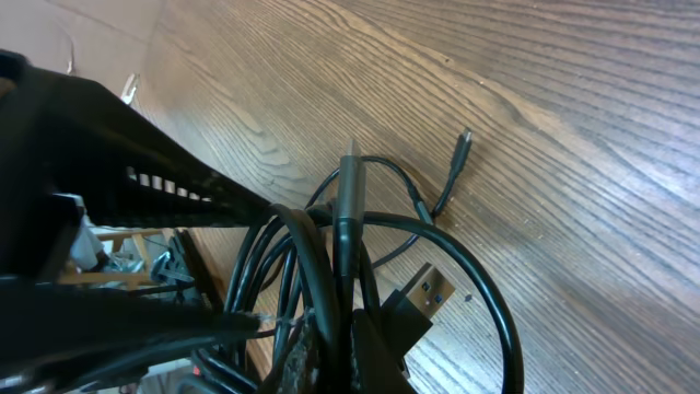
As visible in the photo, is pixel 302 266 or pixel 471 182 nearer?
pixel 302 266

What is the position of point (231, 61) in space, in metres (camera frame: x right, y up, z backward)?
(-0.162, 0.187, -0.497)

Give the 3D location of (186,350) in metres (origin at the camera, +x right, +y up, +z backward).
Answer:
(-0.051, -0.050, -0.113)

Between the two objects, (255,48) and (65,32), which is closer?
(255,48)

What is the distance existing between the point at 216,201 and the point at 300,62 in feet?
0.99

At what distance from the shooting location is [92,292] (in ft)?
0.29

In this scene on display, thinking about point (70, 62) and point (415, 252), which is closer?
point (415, 252)

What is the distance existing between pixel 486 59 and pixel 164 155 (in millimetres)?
231

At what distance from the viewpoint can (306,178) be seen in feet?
1.21

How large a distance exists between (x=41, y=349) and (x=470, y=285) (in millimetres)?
233

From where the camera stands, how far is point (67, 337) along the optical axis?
0.08 metres

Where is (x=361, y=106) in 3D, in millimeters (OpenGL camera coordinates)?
(14, 82, -331)

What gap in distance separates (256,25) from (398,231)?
0.34 meters

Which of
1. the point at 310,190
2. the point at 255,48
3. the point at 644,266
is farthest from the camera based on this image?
the point at 255,48

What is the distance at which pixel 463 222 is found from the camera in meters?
0.26

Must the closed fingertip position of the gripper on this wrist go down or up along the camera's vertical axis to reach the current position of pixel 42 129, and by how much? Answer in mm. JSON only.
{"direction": "up", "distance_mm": 54}

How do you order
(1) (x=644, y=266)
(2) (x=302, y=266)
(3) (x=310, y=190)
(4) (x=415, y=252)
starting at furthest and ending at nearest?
(3) (x=310, y=190), (4) (x=415, y=252), (1) (x=644, y=266), (2) (x=302, y=266)

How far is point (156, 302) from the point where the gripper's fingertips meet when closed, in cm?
5.3

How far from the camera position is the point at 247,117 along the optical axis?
1.492 ft

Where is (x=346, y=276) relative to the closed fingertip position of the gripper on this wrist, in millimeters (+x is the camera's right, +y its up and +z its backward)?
(0, 14, 2)

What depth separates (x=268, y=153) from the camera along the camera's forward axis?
417 mm

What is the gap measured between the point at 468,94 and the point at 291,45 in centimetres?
23.4

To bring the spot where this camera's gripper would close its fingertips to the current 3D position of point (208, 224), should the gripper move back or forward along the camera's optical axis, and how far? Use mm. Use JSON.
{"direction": "forward", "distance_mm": 54}

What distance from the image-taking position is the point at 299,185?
14.82 inches

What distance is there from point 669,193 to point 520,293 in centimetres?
9.7

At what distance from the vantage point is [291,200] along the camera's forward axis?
382 mm

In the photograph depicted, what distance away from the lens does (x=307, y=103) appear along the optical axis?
38.1cm
